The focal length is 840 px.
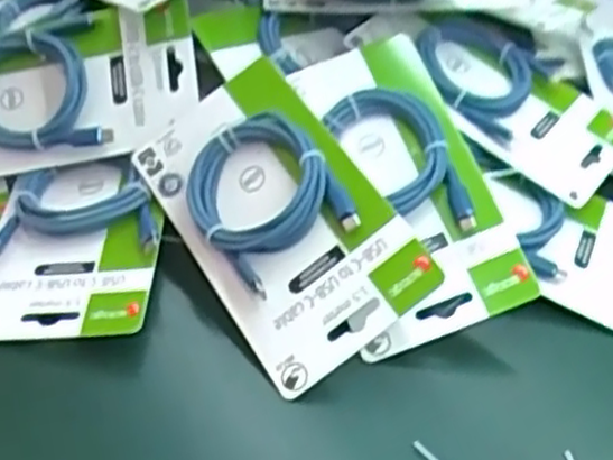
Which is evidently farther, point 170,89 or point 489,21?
point 489,21

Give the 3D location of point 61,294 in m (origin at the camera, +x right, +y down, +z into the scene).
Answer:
(-0.129, 0.034, 0.437)

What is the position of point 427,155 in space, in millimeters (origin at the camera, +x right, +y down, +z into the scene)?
(67, -41, 461)

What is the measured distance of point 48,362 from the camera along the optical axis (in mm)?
429

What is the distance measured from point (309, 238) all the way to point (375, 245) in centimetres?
3.7

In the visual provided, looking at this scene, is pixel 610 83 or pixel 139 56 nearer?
pixel 139 56

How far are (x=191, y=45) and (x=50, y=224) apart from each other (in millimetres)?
136

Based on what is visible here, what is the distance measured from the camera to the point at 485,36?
564mm

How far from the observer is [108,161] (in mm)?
503

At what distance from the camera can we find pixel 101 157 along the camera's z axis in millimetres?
501

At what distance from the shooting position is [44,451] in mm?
470

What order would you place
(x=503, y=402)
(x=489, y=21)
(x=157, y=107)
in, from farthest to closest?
(x=489, y=21) → (x=157, y=107) → (x=503, y=402)

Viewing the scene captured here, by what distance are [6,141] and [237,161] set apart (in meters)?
0.148

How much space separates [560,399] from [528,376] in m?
0.021

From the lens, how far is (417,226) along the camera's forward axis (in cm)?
45.3

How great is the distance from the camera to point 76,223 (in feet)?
1.535

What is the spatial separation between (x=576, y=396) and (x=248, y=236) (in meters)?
0.192

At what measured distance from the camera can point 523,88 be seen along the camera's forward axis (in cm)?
52.5

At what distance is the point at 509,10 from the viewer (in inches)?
21.67

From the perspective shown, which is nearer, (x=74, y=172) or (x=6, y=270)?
(x=6, y=270)

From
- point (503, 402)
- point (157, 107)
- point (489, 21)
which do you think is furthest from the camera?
point (489, 21)

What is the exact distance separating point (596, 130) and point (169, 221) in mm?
274

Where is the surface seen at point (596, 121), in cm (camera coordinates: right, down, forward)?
(18.4, -6.9, 53.5)
